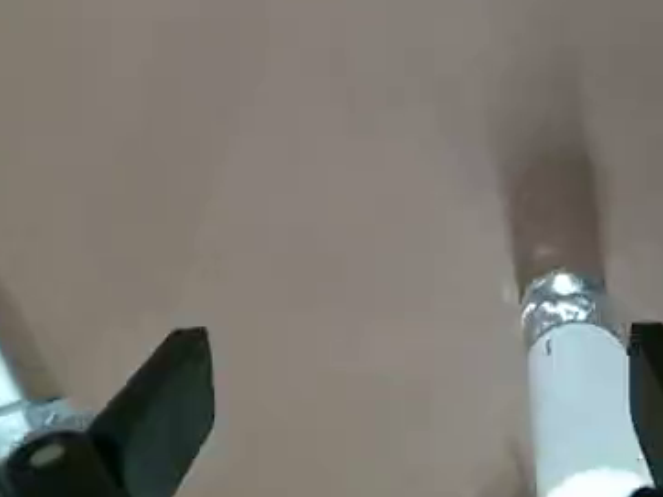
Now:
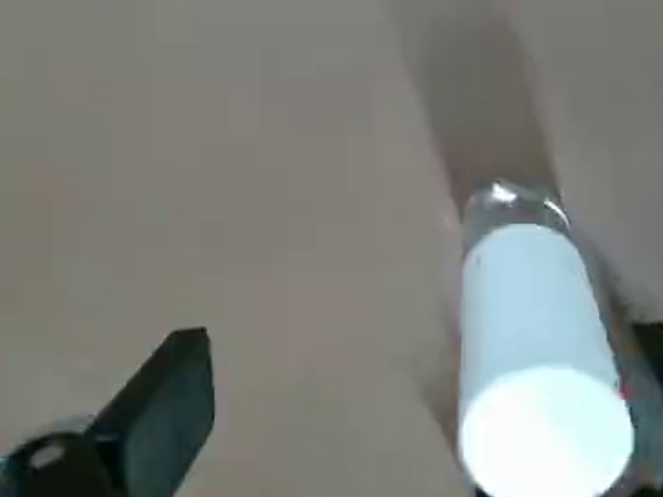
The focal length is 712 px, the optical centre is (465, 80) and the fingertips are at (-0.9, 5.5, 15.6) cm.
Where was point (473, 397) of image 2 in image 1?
[542, 490]
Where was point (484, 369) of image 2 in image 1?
[551, 467]
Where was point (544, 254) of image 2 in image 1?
[596, 353]
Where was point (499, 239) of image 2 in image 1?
[558, 337]
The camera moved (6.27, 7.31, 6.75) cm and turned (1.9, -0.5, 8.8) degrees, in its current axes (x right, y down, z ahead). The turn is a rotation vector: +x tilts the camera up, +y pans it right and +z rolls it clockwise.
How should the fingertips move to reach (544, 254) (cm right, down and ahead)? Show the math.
Match in image 1: (596, 353)
Lens distortion: small
Without the rotation = (596, 353) rotated by (-1.9, 0.5, -8.8) degrees = (647, 357)
Parallax in x = 647 - 544 = 103 px
Pixels from centre = 647 - 465 = 182 px
Depth = (focal length * move right - pixels from centre * move ahead) / parallax = (712 * 6.27 - 182 * 6.75) / 103 = (4464.24 - 1228.5) / 103 = 3235.74 / 103 = 31.4 cm
Right of the camera = (x - centre x) * depth / focal length = (544 - 465) * 31.4 / 712 = 3.5 cm
Down from the camera = (y - centre y) * depth / focal length = (254 - 80) * 31.4 / 712 = 7.7 cm
Offset = (right, down, depth) - fingertips = (3.5, 7.7, 31.4) - (-0.9, 5.5, 15.6) = (4.4, 2.2, 15.8) cm
Is that point where the fingertips would close? no
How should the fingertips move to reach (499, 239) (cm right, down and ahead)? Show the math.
Match in image 1: (558, 337)
Lens distortion: small
Without the rotation = (558, 337) rotated by (-1.9, 0.5, -8.8) degrees = (606, 346)
Parallax in x = 606 - 499 = 107 px
Pixels from centre = 606 - 465 = 141 px
Depth = (focal length * move right - pixels from centre * move ahead) / parallax = (712 * 6.27 - 141 * 6.75) / 107 = (4464.24 - 951.75) / 107 = 3512.49 / 107 = 32.8 cm
Right of the camera = (x - centre x) * depth / focal length = (499 - 465) * 32.8 / 712 = 1.6 cm
Down from the camera = (y - centre y) * depth / focal length = (239 - 80) * 32.8 / 712 = 7.3 cm
Offset = (right, down, depth) - fingertips = (1.6, 7.3, 32.8) - (-0.9, 5.5, 15.6) = (2.5, 1.8, 17.2) cm
Is that point where the fingertips would close? no
